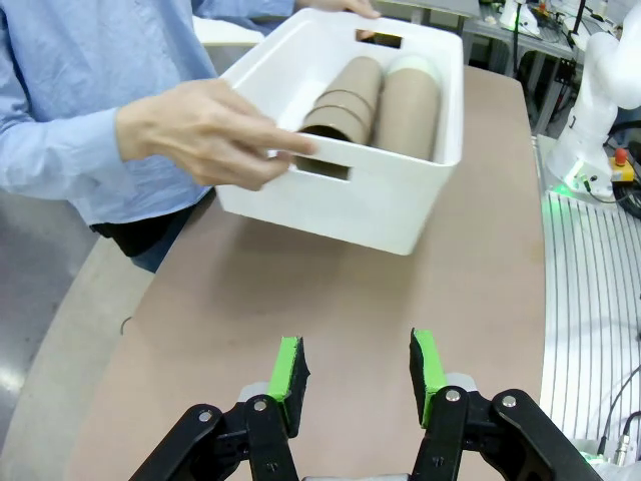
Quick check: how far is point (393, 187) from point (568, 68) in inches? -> I get 75.5 inches.
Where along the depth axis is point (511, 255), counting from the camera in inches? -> 21.4 inches from the camera.
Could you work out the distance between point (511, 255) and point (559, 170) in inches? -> Around 18.2 inches.
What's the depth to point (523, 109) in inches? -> It's 30.3 inches away.
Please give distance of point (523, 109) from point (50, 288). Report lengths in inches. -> It comes to 88.1 inches.
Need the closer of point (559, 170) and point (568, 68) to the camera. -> Point (559, 170) is nearer.
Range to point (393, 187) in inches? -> Depth: 12.5 inches.
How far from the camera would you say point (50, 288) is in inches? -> 62.2 inches, roughly.
